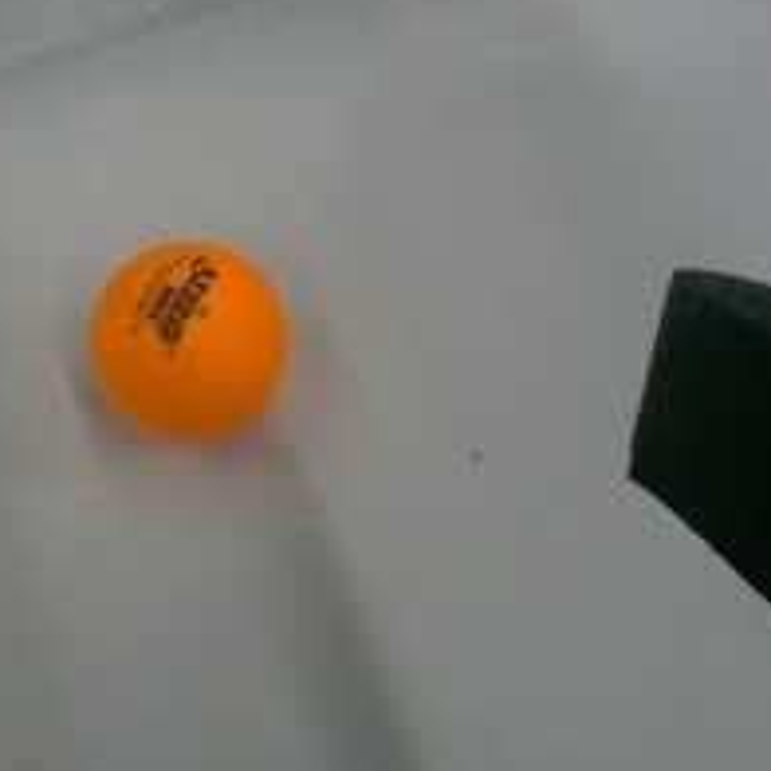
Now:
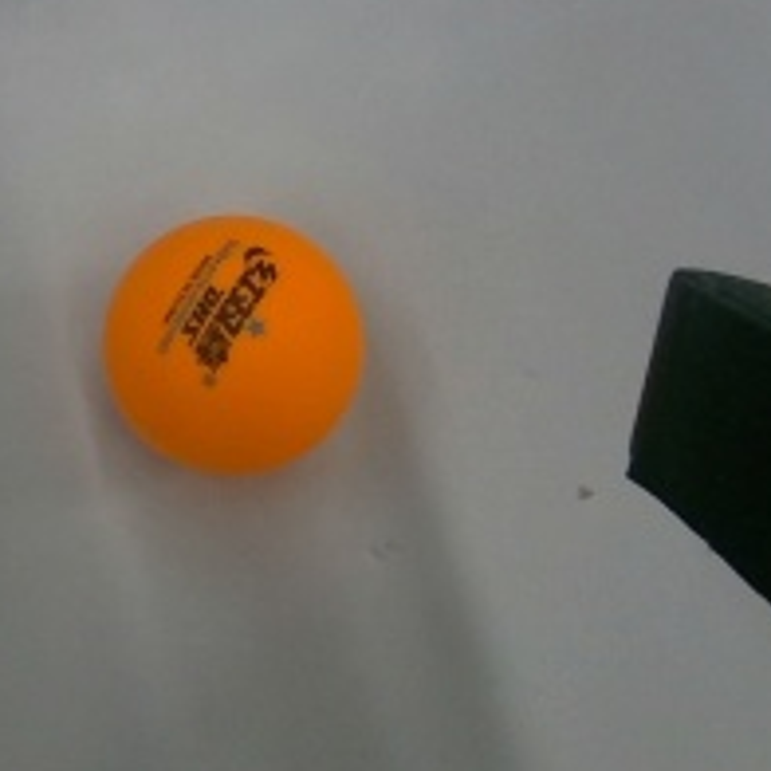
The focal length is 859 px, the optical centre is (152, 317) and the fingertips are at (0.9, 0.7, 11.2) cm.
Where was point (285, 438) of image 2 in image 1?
[229, 399]
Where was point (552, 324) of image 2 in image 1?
[446, 328]
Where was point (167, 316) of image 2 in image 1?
[136, 309]
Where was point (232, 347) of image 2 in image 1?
[185, 327]
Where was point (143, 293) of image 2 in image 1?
[118, 298]
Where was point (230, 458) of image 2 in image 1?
[187, 417]
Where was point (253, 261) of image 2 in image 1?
[199, 267]
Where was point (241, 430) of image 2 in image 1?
[195, 392]
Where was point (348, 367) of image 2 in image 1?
[277, 346]
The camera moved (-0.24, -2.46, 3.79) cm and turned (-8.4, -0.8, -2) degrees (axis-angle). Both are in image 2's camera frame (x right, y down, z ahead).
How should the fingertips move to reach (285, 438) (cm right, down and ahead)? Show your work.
In image 1: (229, 399)
Lens distortion: small
Corrected for the turn = (229, 399) rotated by (8.4, 0.8, 2) degrees = (240, 276)
Parallax in y = 276 - 438 = -162 px
Pixels from centre = 276 - 317 = -41 px
Depth = (focal length × move down - pixels from centre × move ahead) / parallax = (859 × (-2.46) - (-41) × 3.79) / (-162) = (-2113.14 - (-155.39)) / (-162) = -1957.75 / (-162) = 12.1 cm
Right of the camera = (x - centre x) × depth / focal length = (285 - 152) × 12.1 / 859 = 1.9 cm
Down from the camera = (y - centre y) × depth / focal length = (438 - 317) × 12.1 / 859 = 1.7 cm
Offset = (right, down, depth) - fingertips = (1.9, 1.7, 12.1) - (0.9, 0.7, 11.2) = (1.0, 1.0, 0.9) cm
Would the fingertips close on that exact spot? maybe
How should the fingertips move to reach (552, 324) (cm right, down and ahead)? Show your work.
In image 1: (446, 328)
Lens distortion: small
Corrected for the turn = (446, 328) rotated by (8.4, 0.8, 2) degrees = (464, 212)
Parallax in y = 212 - 324 = -112 px
Pixels from centre = 212 - 317 = -105 px
Depth = (focal length × move down - pixels from centre × move ahead) / parallax = (859 × (-2.46) - (-105) × 3.79) / (-112) = (-2113.14 - (-397.95)) / (-112) = -1715.19 / (-112) = 15.3 cm
Right of the camera = (x - centre x) × depth / focal length = (552 - 152) × 15.3 / 859 = 7.1 cm
Down from the camera = (y - centre y) × depth / focal length = (324 - 317) × 15.3 / 859 = 0.1 cm
Offset = (right, down, depth) - fingertips = (7.1, 0.1, 15.3) - (0.9, 0.7, 11.2) = (6.2, -0.6, 4.1) cm
Would the fingertips close on that exact spot? no
